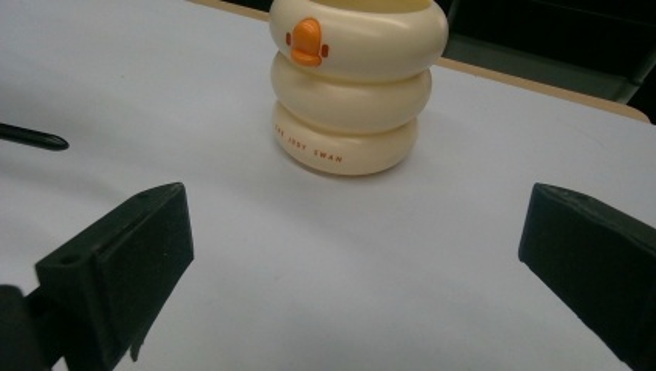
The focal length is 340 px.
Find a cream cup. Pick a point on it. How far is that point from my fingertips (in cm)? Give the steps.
Where the fingertips would meet: at (354, 204), depth: about 11.2 cm
Cream cup: at (356, 40), depth: about 15.9 cm
Forward = object depth - fingertip depth = 15.9 - 11.2 = 4.7 cm
Right of the fingertips: about 0.5 cm
Down from the fingertips: about -7.5 cm
Total distance = sqrt(forward^2 + right^2 + down^2) = sqrt(4.7^2 + 0.5^2 + (-7.5)^2) = 8.9 cm
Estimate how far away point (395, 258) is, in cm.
17.6
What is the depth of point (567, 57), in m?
1.346
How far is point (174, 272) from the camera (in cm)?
8.0
